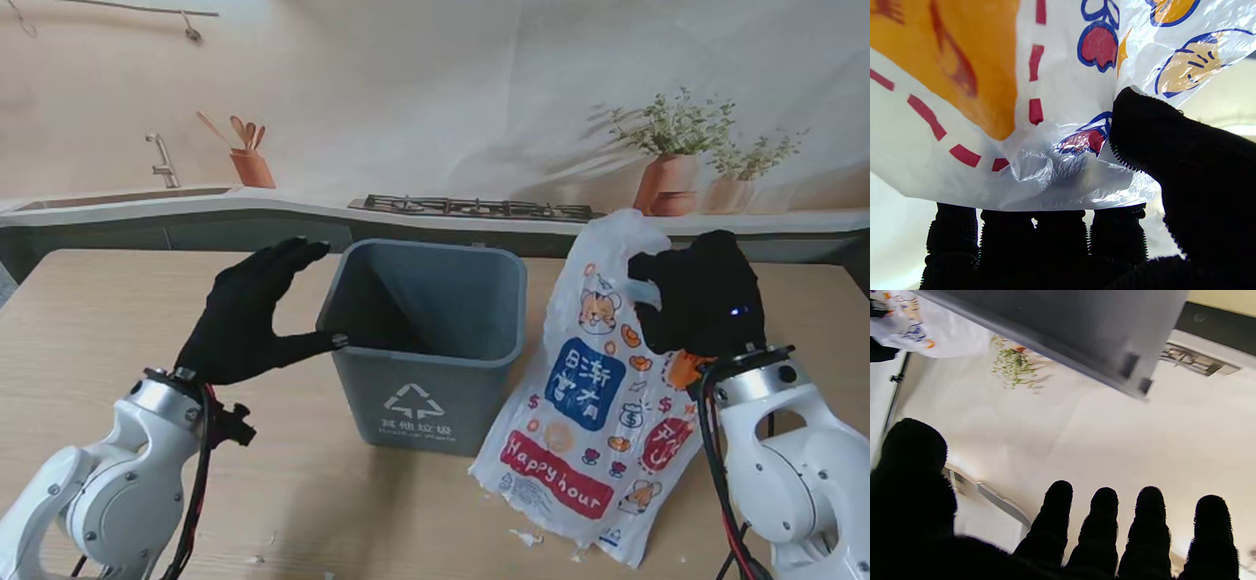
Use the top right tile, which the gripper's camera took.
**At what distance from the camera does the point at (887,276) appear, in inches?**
15.8 in

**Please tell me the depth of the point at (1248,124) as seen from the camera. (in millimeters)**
768 mm

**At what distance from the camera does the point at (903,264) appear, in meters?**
0.406 m

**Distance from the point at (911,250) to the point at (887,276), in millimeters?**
67 mm

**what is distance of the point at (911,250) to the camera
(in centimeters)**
40.3 cm

